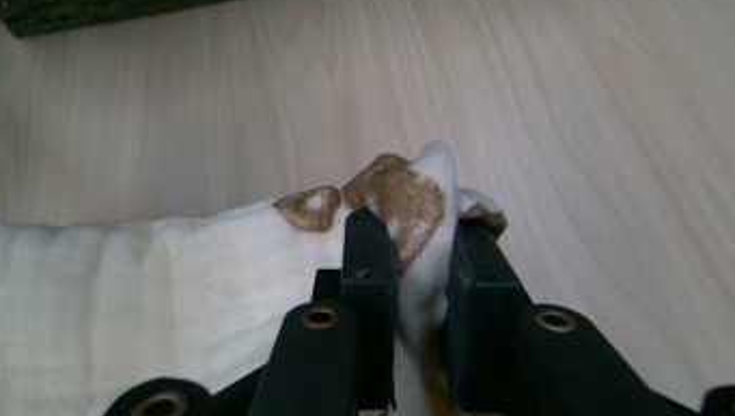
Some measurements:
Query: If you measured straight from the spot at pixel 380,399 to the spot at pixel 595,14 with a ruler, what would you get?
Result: In the real scene, the spot at pixel 380,399 and the spot at pixel 595,14 are separated by 286 mm, point to point.
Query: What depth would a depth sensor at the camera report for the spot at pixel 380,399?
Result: The range from the camera to the spot at pixel 380,399 is 74 mm.
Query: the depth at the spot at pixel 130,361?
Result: The distance from the camera to the spot at pixel 130,361 is 118 mm.
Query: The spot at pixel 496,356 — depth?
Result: The depth of the spot at pixel 496,356 is 74 mm.
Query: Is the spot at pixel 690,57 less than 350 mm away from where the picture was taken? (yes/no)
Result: yes
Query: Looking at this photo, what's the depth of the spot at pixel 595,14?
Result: The range from the camera to the spot at pixel 595,14 is 279 mm.
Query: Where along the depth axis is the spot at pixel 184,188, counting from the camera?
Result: Seen from the camera, the spot at pixel 184,188 lies at a depth of 239 mm.
